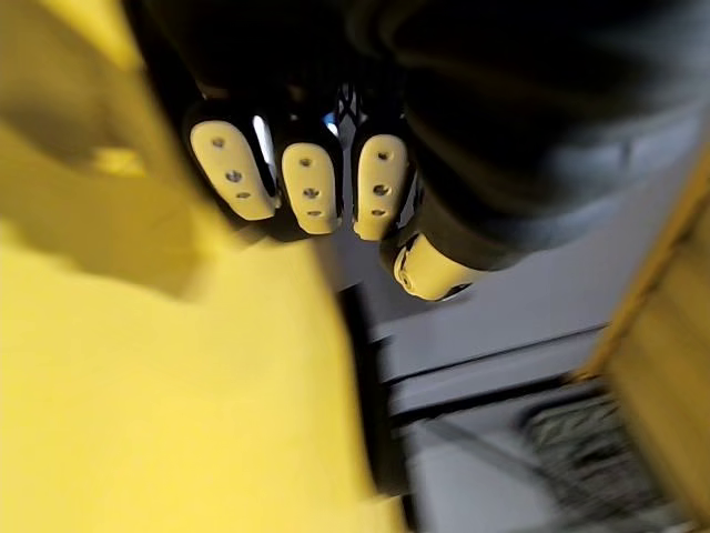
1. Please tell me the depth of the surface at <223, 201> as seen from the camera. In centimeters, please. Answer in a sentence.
From the viewpoint of this photo, the surface at <223, 201> is 10.5 cm away.
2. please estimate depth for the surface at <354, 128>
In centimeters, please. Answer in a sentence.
The z-distance from the camera to the surface at <354, 128> is 9.6 cm.
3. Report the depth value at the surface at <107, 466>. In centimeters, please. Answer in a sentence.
The picture puts the surface at <107, 466> at a depth of 6.1 cm.
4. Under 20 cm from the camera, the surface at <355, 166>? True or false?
true
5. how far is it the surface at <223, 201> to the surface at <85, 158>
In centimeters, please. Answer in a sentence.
Between the surface at <223, 201> and the surface at <85, 158>, the distance is 3.8 cm.
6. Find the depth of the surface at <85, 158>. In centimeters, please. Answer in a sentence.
Relative to the camera, the surface at <85, 158> sits at a depth of 7.0 cm.
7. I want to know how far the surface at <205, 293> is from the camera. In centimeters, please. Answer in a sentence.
The surface at <205, 293> appears at a camera distance of 10.0 cm.
